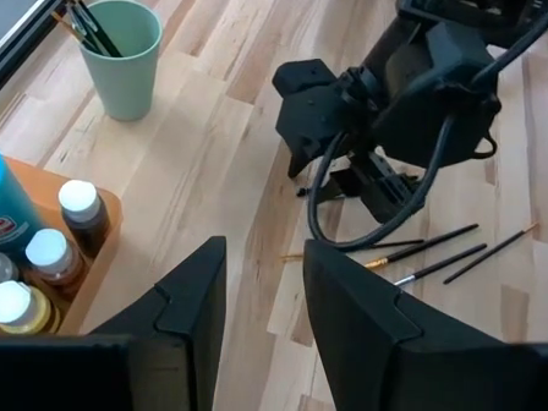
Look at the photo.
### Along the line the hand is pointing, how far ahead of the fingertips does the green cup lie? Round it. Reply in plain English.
In the gripper's forward direction, the gap from the tips to the green cup measures 30 cm.

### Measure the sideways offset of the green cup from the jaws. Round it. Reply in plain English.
The side-to-side move that centers the gripper on the green cup is 11 cm to the left.

